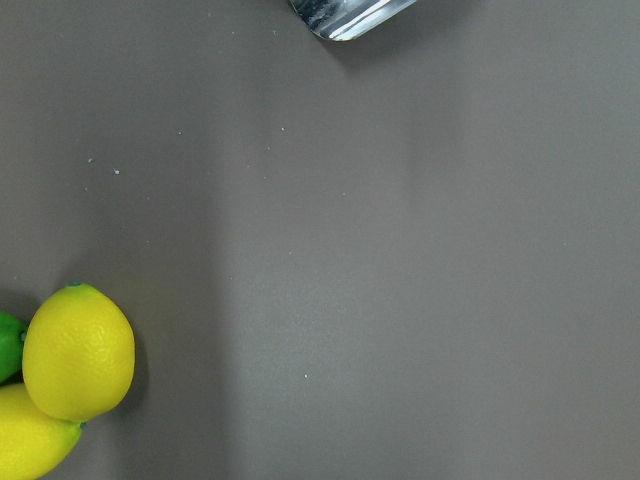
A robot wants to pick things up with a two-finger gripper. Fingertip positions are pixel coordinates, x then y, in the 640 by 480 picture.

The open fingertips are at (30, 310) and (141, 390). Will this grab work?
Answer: Yes

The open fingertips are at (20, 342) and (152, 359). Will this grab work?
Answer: Yes

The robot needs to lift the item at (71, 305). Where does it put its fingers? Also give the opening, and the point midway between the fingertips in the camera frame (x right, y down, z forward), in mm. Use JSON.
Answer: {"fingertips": [[19, 346], [152, 356]], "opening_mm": 89, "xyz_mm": [-157, 76, 310]}

